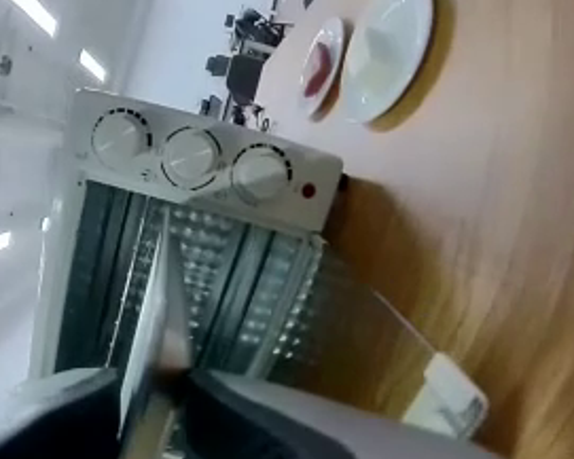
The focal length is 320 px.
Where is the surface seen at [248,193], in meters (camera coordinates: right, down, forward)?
(-0.032, -0.032, 0.284)

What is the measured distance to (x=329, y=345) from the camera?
28.4cm

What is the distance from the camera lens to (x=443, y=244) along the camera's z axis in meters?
0.208

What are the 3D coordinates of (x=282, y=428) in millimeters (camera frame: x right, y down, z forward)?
(2, 48, 74)

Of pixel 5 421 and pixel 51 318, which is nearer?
pixel 5 421

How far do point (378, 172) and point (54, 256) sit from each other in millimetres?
313

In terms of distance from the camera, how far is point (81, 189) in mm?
250

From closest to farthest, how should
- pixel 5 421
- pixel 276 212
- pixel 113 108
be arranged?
pixel 5 421 → pixel 113 108 → pixel 276 212

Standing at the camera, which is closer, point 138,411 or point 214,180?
point 138,411

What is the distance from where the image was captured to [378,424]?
0.260 ft

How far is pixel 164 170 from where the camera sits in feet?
0.855

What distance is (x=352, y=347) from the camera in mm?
257

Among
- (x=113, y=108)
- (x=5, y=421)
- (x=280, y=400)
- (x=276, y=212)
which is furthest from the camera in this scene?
(x=276, y=212)

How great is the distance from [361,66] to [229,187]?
17.9 cm

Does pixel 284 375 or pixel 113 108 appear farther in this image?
pixel 284 375

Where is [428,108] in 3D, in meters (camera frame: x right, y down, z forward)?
(0.112, -0.088, 0.246)

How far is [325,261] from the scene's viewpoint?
32.4 centimetres

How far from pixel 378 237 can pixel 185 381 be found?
0.212 m

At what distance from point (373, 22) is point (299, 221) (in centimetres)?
22.5

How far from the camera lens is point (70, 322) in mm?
294

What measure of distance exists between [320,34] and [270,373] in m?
0.491

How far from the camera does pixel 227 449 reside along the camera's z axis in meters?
0.082

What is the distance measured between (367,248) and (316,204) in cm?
6.0
